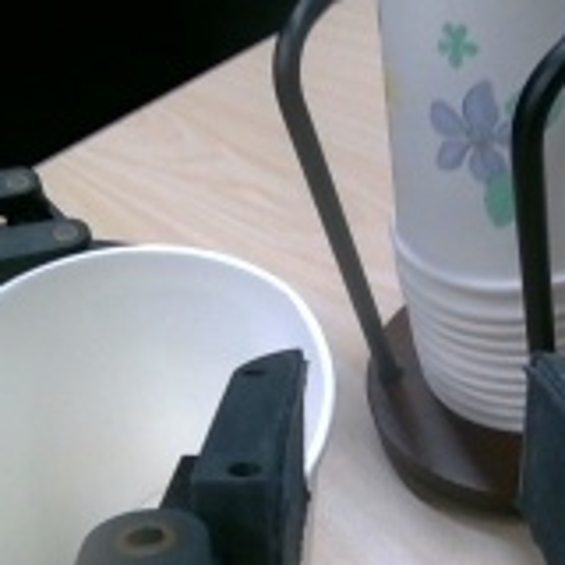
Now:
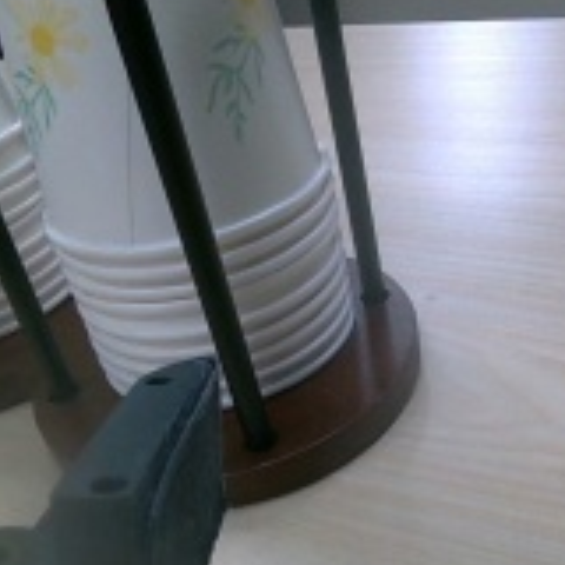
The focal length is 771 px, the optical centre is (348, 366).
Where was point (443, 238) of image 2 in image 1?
out of view
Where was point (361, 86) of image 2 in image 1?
out of view
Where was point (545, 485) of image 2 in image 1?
out of view
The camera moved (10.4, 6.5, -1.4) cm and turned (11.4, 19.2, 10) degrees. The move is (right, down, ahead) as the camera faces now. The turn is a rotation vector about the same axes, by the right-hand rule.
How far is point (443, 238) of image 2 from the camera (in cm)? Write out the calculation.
Match in image 1: out of view, so can't triangulate
Estimated depth ~ 27.0 cm
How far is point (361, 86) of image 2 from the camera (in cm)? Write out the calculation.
Match in image 1: out of view, so can't triangulate
Estimated depth ~ 42.4 cm
